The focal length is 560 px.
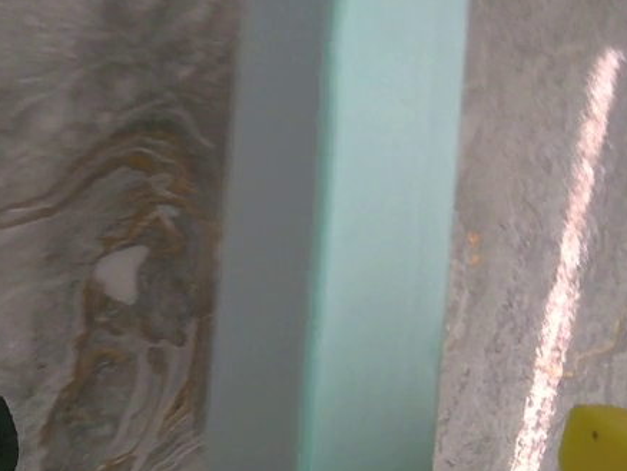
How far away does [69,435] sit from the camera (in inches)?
7.80

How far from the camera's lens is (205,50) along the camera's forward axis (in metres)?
0.205

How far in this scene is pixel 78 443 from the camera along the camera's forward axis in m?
0.198

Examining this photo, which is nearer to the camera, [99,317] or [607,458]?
[607,458]

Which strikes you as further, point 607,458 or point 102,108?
point 102,108

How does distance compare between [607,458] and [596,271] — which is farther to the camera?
[596,271]

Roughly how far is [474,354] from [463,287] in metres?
0.024

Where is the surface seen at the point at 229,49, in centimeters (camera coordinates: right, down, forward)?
(-3.1, -6.9, 20.6)

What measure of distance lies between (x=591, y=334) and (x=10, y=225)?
0.703 ft

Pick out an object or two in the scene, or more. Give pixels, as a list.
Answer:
- paper box [360,225]

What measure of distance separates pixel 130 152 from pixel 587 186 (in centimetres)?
16.6

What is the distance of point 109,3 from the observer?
0.672 ft

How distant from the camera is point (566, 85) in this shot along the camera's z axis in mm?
209

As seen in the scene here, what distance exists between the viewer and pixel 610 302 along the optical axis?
8.12 inches

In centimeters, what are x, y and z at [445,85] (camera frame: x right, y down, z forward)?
(2.3, -2.7, 10.0)

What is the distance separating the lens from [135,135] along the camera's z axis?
8.00 inches

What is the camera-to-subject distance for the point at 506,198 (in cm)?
20.7
